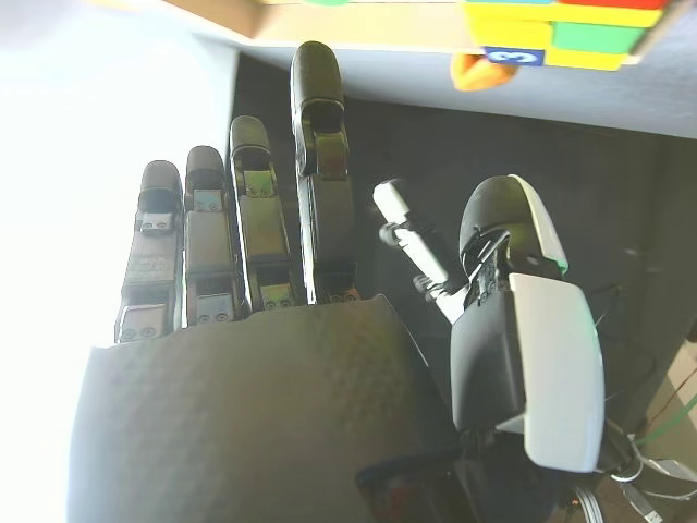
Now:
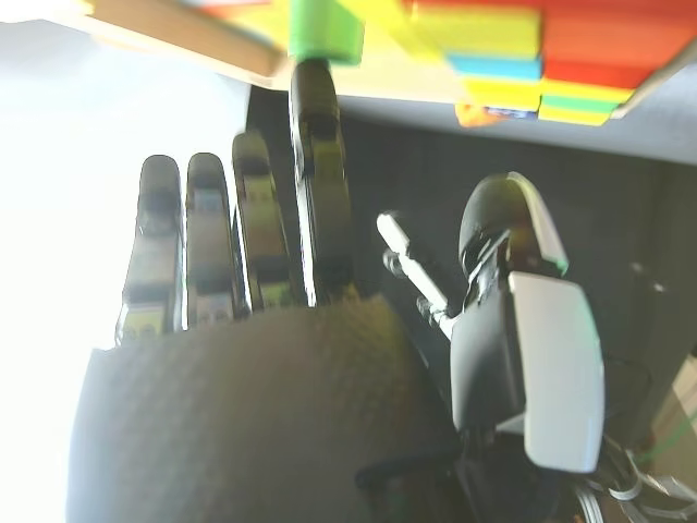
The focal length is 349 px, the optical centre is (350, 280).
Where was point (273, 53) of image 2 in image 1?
[257, 5]
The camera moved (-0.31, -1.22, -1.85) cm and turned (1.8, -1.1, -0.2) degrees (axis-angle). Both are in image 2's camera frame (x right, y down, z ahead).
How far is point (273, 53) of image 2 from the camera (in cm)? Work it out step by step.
In image 1: (257, 5)
Lens distortion: too large to triangulate
Depth ≈ 23.6 cm
